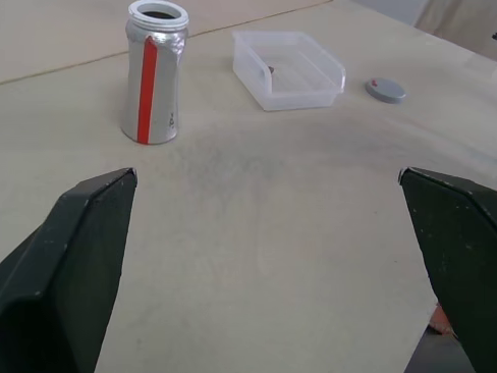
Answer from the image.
Q1. For the box, is its width over 10 inches? (Y/N)
A1. N.

Q2. need distance the box to the jar
Answer in inches. No need to be exact.
A2. 9 inches.

Q3. Of the two, the box and the jar, which one is farther back?
A3. The box.

